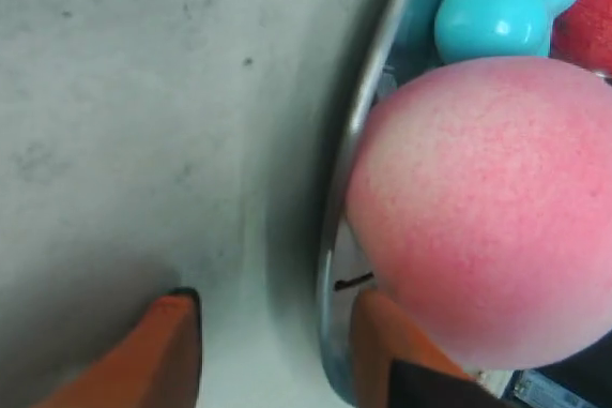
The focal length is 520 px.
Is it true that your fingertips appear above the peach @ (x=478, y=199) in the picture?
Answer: no
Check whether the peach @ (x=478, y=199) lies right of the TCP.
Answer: yes
